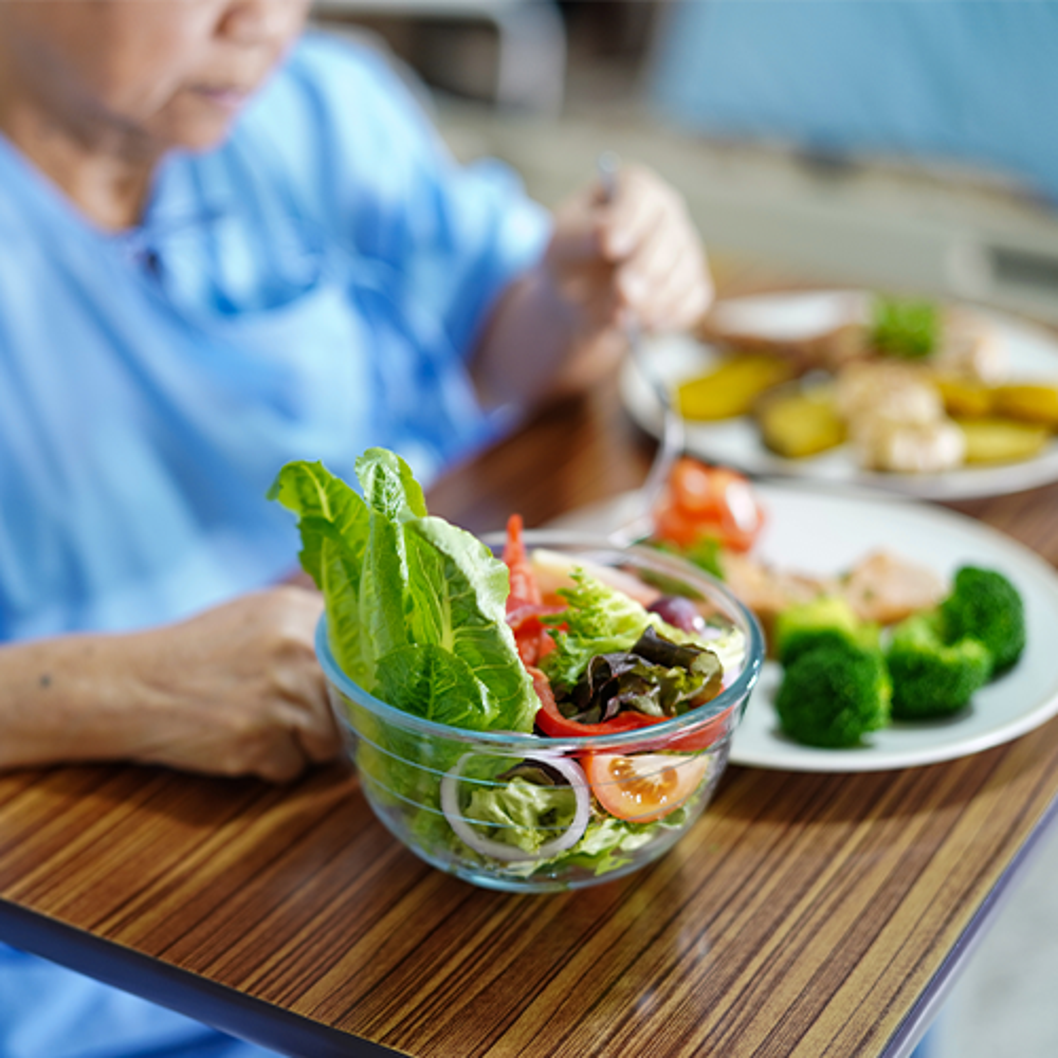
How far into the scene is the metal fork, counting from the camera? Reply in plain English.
The depth of the metal fork is 99.0 cm.
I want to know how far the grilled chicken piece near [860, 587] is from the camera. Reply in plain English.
Relative to the camera, the grilled chicken piece near [860, 587] sits at a depth of 82.5 cm.
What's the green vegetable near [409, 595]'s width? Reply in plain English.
In reality, the green vegetable near [409, 595] is 5.8 cm wide.
